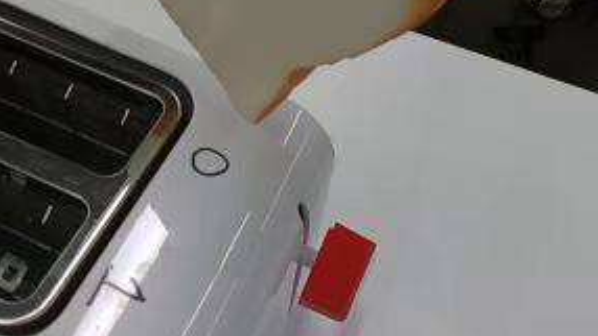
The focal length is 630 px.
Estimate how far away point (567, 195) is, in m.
0.46
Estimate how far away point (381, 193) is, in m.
0.45
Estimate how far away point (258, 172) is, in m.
0.22
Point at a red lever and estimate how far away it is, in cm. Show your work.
Location: (346, 253)
Opposite edges: (321, 311), (355, 233)
Span in pixels = √((355 - 321)² + (311 - 233)²) = 85 px
Physical span ≈ 3.3 cm
Distance from the camera = focal length × physical span / span in pixels = 630 × 3.3 / 85 = 24.5 cm
